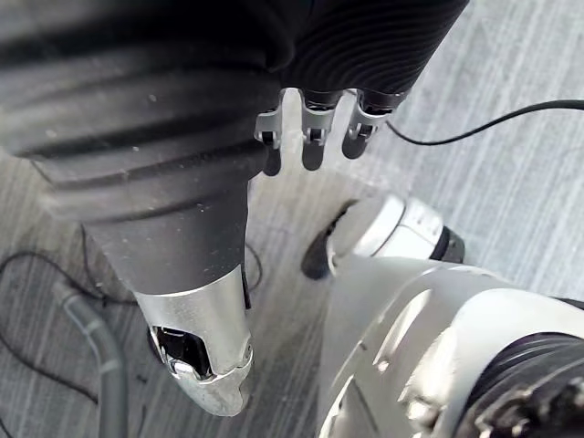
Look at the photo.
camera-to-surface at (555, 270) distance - 57.6 cm
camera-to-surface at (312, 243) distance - 60.3 cm
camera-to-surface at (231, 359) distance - 7.3 cm
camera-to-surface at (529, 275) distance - 58.0 cm
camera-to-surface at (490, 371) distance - 11.4 cm
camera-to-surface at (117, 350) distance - 56.2 cm
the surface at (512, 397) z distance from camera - 9.9 cm
